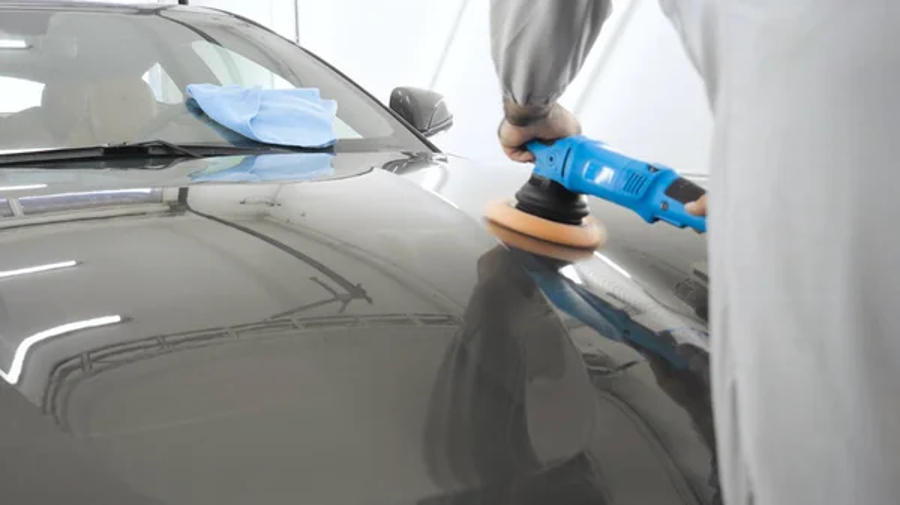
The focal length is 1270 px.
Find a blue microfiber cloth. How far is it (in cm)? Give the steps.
Pixel: (270, 113)
Opposite edges: (188, 93), (332, 126)
Span in the image = sqrt((332 - 188)**2 + (126 - 93)**2) = 148 px
True span ~ 27.4 cm
Depth = focal length * true span / span in the image = 1270 * 27.4 / 148 = 235.1 cm
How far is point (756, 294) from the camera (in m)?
1.102
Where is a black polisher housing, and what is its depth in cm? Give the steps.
Pixel: (551, 201)
Opposite edges: (519, 191), (588, 213)
Span in the image = sqrt((588 - 519)**2 + (213 - 191)**2) = 72 px
True span ~ 10.7 cm
Depth = focal length * true span / span in the image = 1270 * 10.7 / 72 = 188.7 cm
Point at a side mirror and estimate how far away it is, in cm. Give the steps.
Pixel: (422, 110)
Opposite edges: (390, 93), (452, 125)
Span in the image = sqrt((452 - 390)**2 + (125 - 93)**2) = 70 px
True span ~ 15.4 cm
Depth = focal length * true span / span in the image = 1270 * 15.4 / 70 = 279.4 cm
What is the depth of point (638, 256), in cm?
185.0
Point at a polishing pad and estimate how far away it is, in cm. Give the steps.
Pixel: (546, 227)
Opposite edges: (485, 212), (603, 240)
Span in the image = sqrt((603 - 485)**2 + (240 - 212)**2) = 121 px
True span ~ 17.8 cm
Depth = focal length * true span / span in the image = 1270 * 17.8 / 121 = 186.8 cm
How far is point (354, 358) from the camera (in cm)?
146.1
